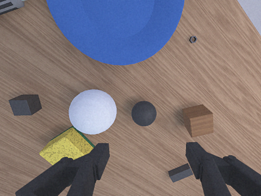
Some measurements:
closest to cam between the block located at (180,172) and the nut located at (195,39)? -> nut
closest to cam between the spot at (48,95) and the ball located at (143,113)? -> ball located at (143,113)
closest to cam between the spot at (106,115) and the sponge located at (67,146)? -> spot at (106,115)
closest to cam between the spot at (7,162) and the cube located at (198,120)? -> cube located at (198,120)
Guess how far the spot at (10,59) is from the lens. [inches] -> 9.0
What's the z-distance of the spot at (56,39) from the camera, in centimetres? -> 21.3
